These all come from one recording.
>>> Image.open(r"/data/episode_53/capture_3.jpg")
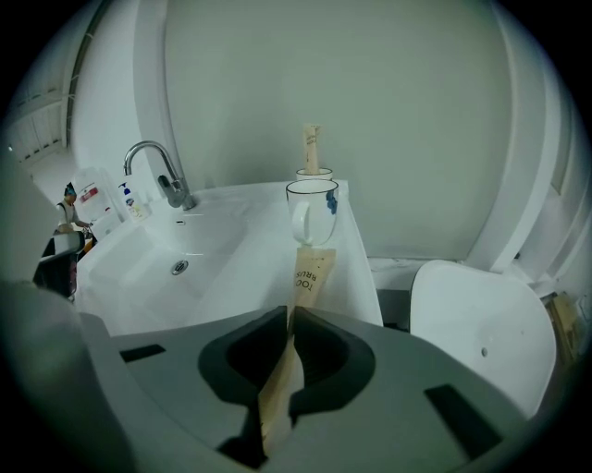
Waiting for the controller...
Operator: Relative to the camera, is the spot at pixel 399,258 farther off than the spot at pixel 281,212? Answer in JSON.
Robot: {"estimate": true}
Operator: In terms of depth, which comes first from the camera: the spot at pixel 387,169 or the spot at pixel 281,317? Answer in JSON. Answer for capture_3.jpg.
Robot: {"estimate": "spot at pixel 281,317"}
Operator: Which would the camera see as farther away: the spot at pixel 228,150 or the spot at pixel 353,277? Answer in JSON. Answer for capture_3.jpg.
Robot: {"estimate": "spot at pixel 228,150"}
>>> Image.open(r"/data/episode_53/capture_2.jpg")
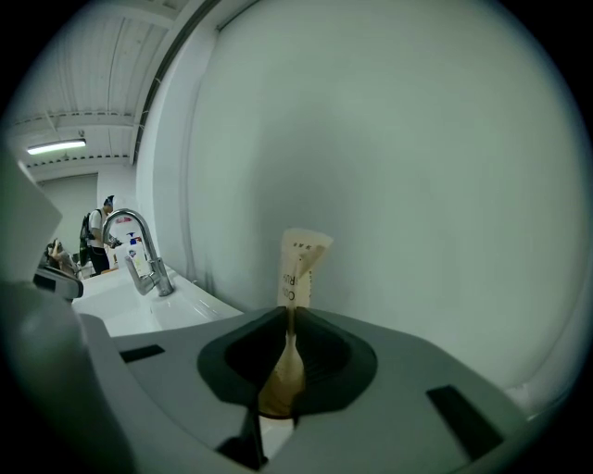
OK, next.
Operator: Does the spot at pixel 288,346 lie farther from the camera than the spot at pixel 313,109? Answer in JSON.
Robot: {"estimate": false}
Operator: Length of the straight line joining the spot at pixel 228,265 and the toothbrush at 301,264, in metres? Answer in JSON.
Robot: {"estimate_m": 0.404}
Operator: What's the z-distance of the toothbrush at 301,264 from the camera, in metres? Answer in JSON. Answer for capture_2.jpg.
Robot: {"estimate_m": 0.113}
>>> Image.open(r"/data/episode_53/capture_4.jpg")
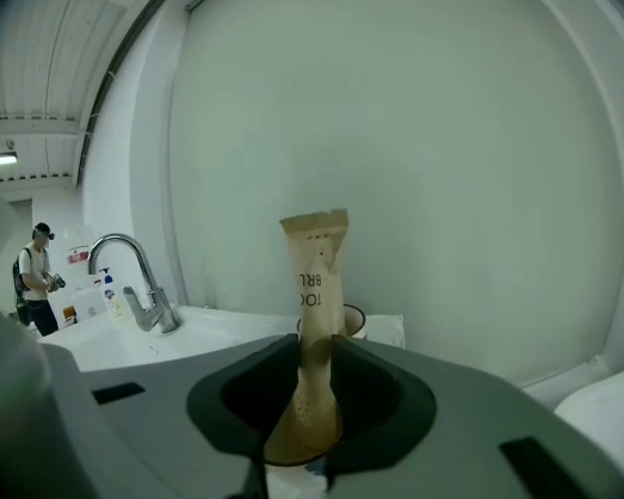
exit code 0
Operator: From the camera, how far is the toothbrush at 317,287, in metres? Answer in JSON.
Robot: {"estimate_m": 0.109}
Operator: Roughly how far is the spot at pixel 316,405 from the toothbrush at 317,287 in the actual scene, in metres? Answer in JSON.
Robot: {"estimate_m": 0.084}
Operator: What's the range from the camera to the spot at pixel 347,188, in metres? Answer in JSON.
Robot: {"estimate_m": 0.357}
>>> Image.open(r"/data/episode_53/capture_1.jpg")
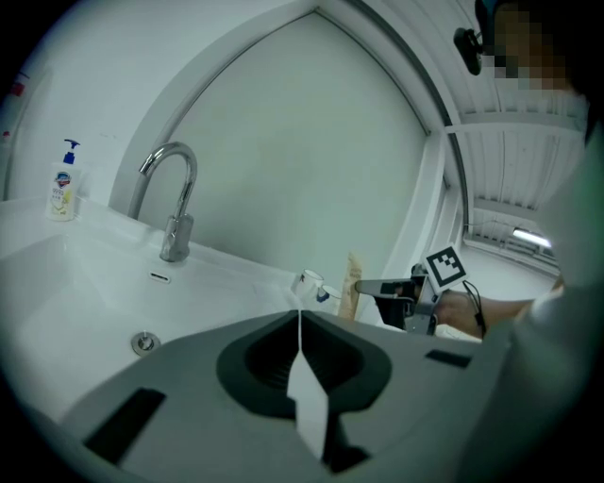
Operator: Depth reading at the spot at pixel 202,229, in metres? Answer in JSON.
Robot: {"estimate_m": 0.475}
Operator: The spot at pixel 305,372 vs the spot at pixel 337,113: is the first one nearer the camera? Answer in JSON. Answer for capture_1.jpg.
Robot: {"estimate": true}
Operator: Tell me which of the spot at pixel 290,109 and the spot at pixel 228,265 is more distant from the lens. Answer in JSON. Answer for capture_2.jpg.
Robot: {"estimate": "spot at pixel 228,265"}
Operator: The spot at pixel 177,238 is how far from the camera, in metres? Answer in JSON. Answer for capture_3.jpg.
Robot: {"estimate_m": 0.427}
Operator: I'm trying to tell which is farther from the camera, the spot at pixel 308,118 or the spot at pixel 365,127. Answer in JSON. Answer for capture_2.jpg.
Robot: {"estimate": "spot at pixel 308,118"}
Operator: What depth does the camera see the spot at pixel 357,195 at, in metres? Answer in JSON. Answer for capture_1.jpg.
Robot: {"estimate_m": 0.761}
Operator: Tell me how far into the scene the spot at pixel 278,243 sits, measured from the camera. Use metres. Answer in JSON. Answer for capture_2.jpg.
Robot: {"estimate_m": 0.321}
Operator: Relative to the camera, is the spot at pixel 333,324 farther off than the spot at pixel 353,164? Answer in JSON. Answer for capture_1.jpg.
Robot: {"estimate": false}
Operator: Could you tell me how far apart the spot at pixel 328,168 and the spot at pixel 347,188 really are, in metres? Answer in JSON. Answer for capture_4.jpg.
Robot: {"estimate_m": 0.060}
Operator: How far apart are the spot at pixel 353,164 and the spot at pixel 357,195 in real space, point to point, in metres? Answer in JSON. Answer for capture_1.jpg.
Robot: {"estimate_m": 0.175}
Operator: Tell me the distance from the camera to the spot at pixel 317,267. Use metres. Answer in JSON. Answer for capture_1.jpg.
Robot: {"estimate_m": 0.763}
